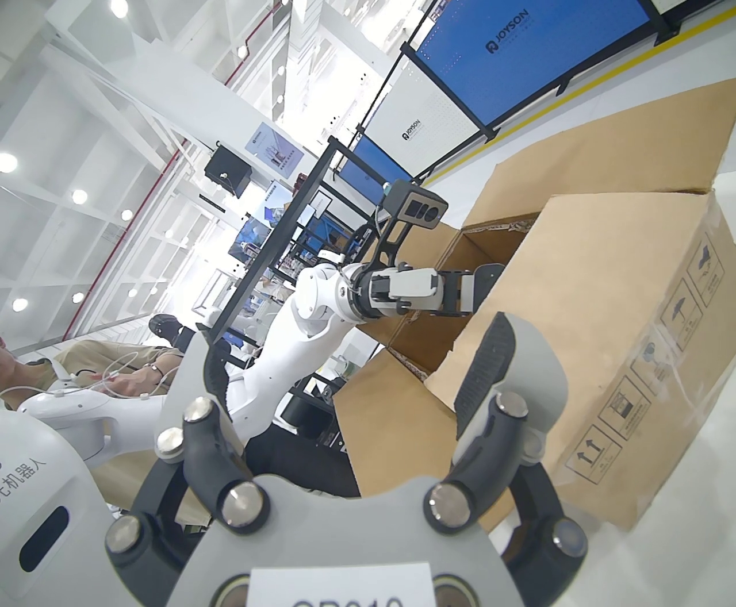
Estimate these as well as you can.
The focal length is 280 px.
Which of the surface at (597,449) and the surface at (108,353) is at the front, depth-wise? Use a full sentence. Out of the surface at (597,449) and the surface at (108,353), closest to the camera is the surface at (597,449).
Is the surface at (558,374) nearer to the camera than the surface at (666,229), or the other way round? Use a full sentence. Of the surface at (666,229) and the surface at (558,374), nearest the camera position is the surface at (558,374).
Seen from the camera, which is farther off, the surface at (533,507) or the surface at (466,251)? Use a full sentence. Of the surface at (533,507) and the surface at (466,251), the one farther from the camera is the surface at (466,251).
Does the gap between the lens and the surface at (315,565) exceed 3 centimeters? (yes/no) Yes.
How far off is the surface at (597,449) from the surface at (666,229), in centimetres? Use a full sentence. The estimated distance from the surface at (597,449) to the surface at (666,229) is 16.2 centimeters.
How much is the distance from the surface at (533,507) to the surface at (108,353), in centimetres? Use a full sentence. In the real scene, the surface at (533,507) and the surface at (108,353) are separated by 106.4 centimeters, point to point.
